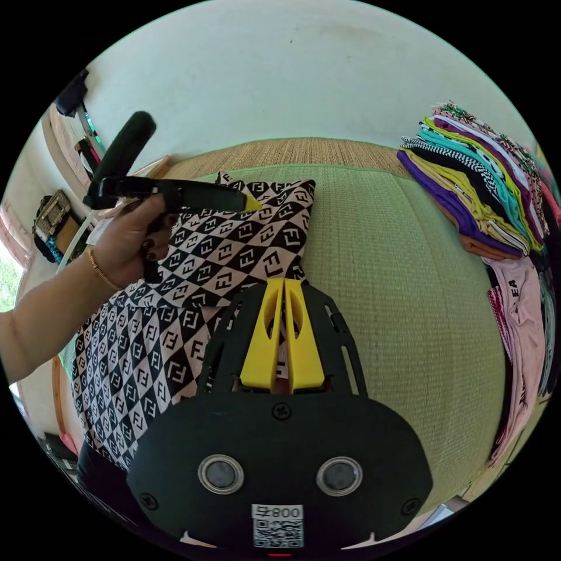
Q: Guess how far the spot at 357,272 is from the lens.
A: The spot at 357,272 sits about 23.0 centimetres away.
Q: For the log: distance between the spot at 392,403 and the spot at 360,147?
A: Estimated: 72.3 centimetres.
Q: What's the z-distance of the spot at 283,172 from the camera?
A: Roughly 38.3 centimetres from the viewpoint.
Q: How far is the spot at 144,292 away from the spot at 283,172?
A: It's about 43.0 centimetres.
